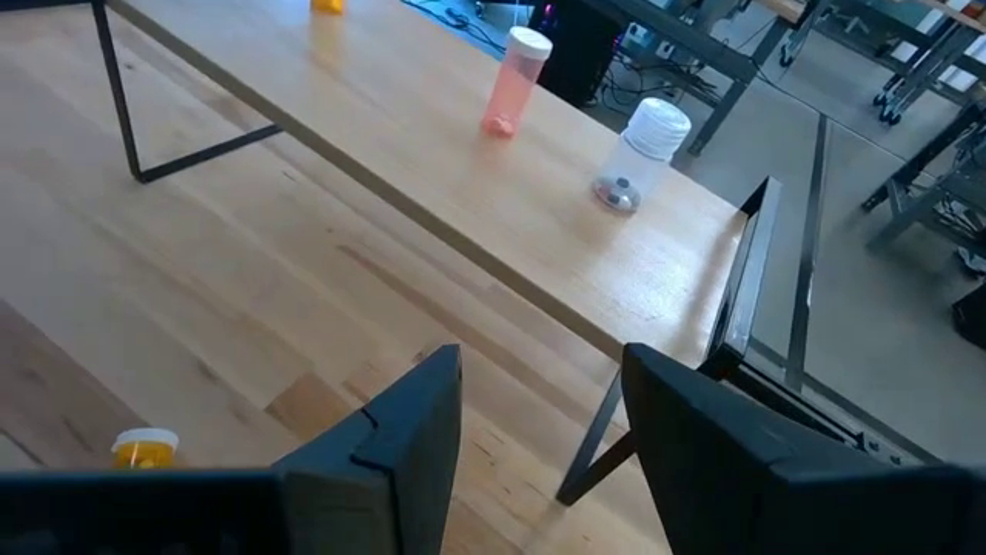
Q1. Depth to the pink bottle near [529, 45], please. Answer in a sentence.
A1. That's 28.2 cm.

